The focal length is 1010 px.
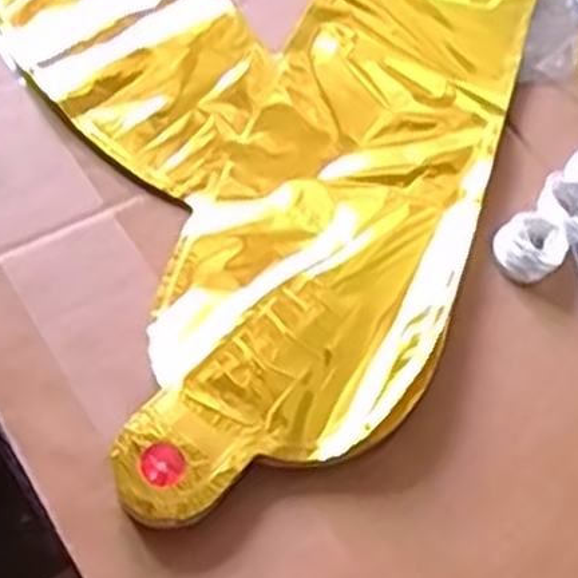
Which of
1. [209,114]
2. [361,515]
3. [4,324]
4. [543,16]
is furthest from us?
[543,16]

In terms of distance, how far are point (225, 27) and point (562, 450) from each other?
256 mm

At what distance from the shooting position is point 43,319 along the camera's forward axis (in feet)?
1.272

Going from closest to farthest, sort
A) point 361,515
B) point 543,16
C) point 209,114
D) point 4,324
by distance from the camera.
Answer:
1. point 361,515
2. point 4,324
3. point 209,114
4. point 543,16

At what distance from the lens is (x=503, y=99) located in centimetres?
46.4

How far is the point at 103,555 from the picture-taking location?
0.338m

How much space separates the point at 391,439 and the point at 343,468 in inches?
0.84

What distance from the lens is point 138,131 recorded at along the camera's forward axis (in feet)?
1.444

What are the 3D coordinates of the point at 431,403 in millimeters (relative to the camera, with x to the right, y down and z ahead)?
(53, 42, 370)

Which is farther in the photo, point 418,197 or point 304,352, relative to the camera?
point 418,197

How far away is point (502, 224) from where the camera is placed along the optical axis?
0.416 m

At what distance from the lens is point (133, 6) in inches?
19.10

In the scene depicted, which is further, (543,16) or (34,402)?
(543,16)

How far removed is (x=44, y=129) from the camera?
44.5 centimetres

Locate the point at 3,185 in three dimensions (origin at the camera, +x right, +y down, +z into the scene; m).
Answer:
(-0.120, -0.043, 0.428)

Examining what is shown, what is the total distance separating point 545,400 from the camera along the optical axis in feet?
1.247

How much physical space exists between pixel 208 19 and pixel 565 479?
278mm

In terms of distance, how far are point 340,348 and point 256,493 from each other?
0.064 meters

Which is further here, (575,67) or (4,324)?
(575,67)

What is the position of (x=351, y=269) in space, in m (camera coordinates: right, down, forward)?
(0.025, -0.007, 0.400)

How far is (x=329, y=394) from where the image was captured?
365 mm

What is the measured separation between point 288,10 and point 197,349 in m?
0.192

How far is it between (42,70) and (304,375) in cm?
20.1
